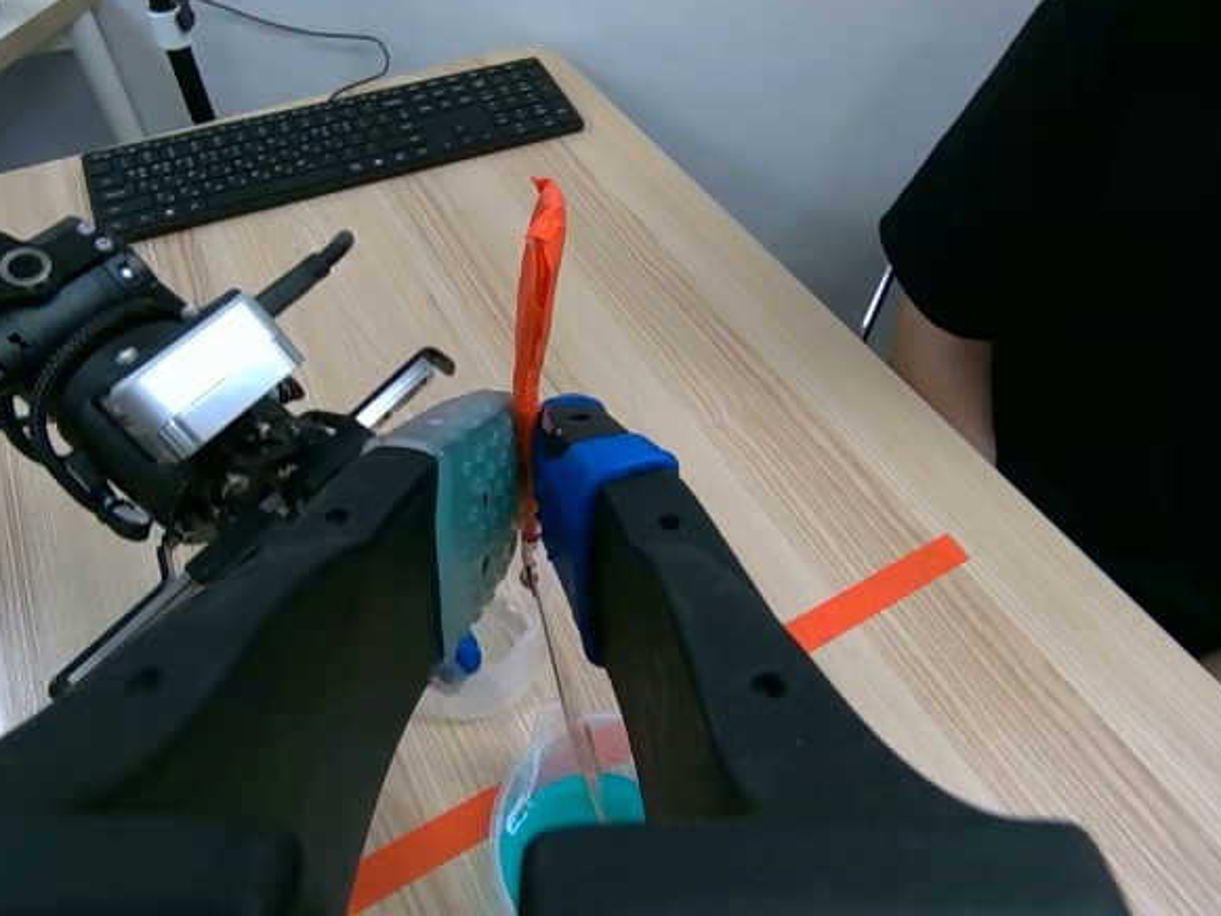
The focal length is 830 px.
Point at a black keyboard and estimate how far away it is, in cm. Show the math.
Position in the image: (322, 131)
Opposite edges: (91, 202), (561, 92)
Apparent size = sqrt((561 - 91)^2 + (202 - 92)^2) = 483 px
Physical size ≈ 41.8 cm
Depth = focal length * physical size / apparent size = 830 * 41.8 / 483 = 71.8 cm
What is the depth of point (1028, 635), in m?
0.461
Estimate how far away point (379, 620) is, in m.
0.090
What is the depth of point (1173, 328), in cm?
49.6
